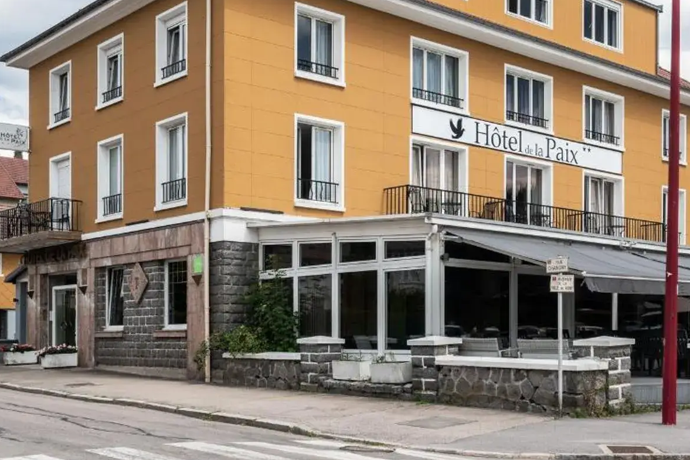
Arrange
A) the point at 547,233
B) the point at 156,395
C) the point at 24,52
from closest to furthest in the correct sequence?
the point at 156,395 < the point at 547,233 < the point at 24,52

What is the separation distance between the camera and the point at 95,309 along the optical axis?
29036 millimetres

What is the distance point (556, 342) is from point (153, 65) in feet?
39.9

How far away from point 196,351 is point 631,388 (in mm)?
9741

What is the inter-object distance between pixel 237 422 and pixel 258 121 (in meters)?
9.21

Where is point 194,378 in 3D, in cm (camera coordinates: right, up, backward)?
(-313, -308, -2464)

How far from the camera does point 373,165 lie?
1073 inches

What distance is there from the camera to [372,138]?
89.3 feet

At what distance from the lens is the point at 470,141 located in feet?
97.2

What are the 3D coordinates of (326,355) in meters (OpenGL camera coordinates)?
(-0.32, -2.24, -21.02)

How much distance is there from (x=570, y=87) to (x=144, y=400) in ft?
57.5

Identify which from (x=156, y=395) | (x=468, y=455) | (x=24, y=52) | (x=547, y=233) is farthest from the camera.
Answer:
(x=24, y=52)

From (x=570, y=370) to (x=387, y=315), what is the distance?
20.2 feet

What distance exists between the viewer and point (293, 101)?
1014 inches

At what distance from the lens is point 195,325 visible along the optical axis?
81.4 feet

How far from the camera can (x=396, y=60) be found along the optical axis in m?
27.8

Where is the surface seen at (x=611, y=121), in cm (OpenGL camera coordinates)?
(796, 323, -3460)

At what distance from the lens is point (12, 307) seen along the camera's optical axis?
56.2m

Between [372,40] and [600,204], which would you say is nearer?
[372,40]

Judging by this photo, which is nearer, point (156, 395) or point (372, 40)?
point (156, 395)

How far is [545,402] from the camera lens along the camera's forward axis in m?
17.6

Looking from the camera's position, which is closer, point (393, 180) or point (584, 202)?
point (393, 180)

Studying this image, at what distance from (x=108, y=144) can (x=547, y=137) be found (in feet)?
38.7
